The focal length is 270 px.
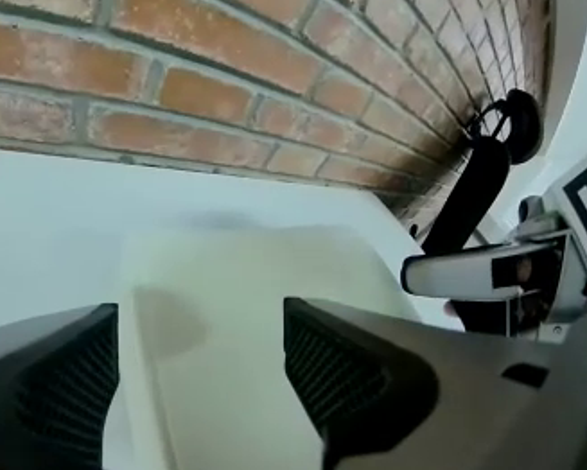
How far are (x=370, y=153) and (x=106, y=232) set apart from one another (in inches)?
18.31

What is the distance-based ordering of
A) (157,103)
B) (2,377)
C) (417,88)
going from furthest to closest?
(417,88), (157,103), (2,377)

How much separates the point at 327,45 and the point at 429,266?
9.69 inches

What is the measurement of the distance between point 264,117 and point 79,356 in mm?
302

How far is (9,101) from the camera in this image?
0.404ft

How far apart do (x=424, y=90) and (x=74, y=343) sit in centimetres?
57.1

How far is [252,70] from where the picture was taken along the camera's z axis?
242 mm

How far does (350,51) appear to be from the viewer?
292 millimetres

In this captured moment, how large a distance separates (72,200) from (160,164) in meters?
0.113

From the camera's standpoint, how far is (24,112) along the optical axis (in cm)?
13.8

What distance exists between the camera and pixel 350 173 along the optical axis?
53.0 cm

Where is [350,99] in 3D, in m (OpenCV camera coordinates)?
(0.089, -0.184, 0.362)

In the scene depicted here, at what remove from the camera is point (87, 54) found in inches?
5.49

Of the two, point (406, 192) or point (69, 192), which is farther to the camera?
point (406, 192)

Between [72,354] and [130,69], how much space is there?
0.734ft

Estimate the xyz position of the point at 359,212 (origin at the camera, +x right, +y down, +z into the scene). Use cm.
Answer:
(12.7, -4.0, 53.7)

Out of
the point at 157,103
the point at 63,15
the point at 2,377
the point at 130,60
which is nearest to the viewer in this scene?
the point at 2,377

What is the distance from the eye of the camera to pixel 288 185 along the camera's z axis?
0.433 metres

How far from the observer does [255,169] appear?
37.1 cm

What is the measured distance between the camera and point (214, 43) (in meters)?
0.197

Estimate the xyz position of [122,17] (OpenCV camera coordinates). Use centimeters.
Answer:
(-12.0, -16.6, 13.5)

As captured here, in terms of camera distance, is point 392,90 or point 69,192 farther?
point 392,90

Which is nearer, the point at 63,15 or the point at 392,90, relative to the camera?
the point at 63,15
